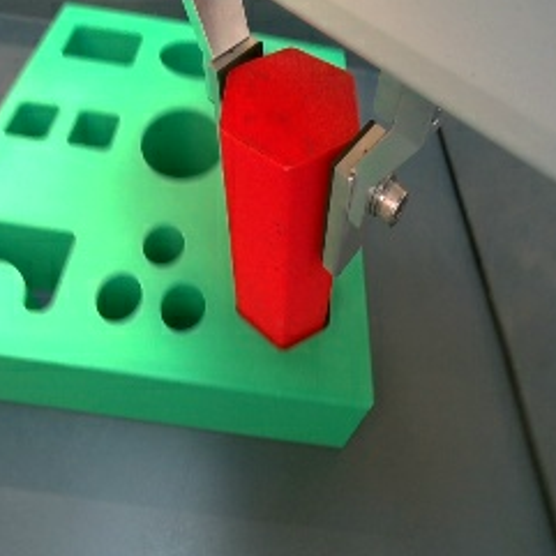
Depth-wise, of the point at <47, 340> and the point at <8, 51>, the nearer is the point at <47, 340>.
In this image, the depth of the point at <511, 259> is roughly 0.254 m.
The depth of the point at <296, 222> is 0.126 m.
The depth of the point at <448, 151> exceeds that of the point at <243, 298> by 0.158 m.
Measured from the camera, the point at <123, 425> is 0.192 m away.
